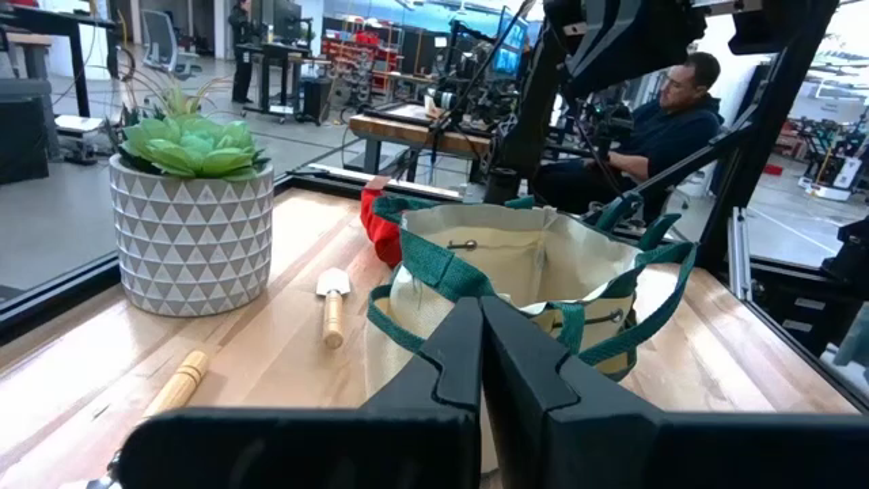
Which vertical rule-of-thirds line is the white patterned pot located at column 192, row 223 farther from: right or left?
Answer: Right.
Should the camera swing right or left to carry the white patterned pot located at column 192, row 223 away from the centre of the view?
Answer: Right.
